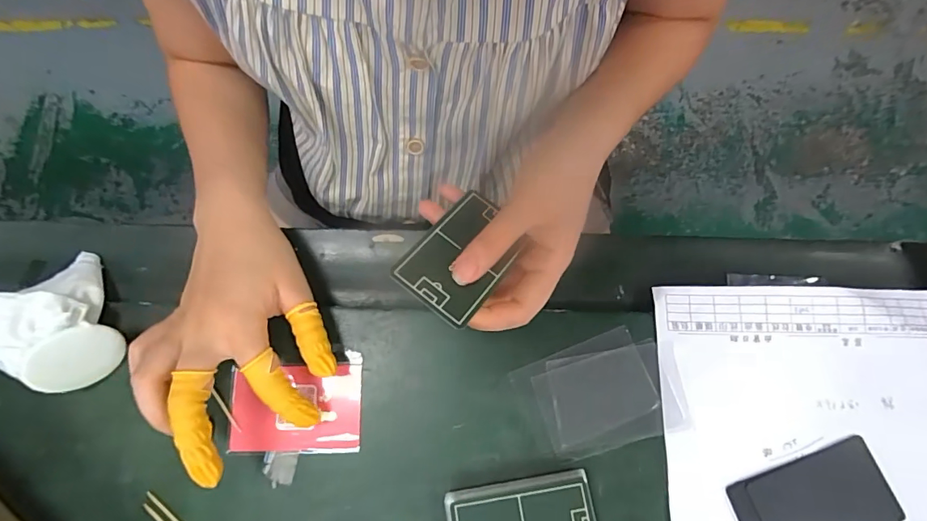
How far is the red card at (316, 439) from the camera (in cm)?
30.7
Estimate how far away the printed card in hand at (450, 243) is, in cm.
27.4
